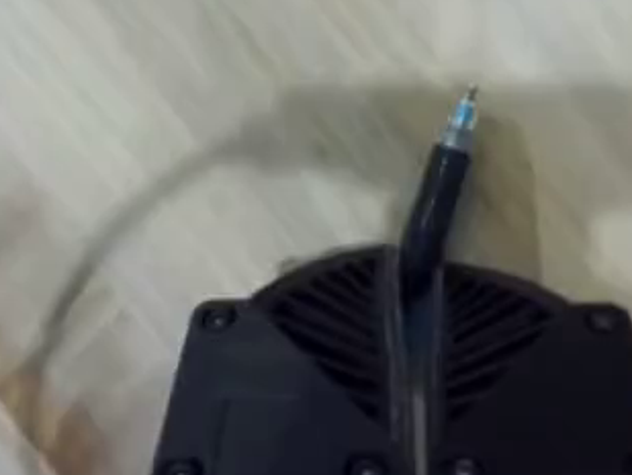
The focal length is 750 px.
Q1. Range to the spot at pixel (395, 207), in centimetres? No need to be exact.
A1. Approximately 21cm.

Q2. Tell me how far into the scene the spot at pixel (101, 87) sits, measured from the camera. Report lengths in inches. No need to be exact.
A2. Approximately 9in.

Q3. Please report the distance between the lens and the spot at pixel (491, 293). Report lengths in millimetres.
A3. Approximately 170mm.

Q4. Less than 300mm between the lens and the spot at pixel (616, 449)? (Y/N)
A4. Y.

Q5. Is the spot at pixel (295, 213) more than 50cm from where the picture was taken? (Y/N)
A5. N.

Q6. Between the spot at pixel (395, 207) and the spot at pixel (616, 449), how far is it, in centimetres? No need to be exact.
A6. Approximately 10cm.

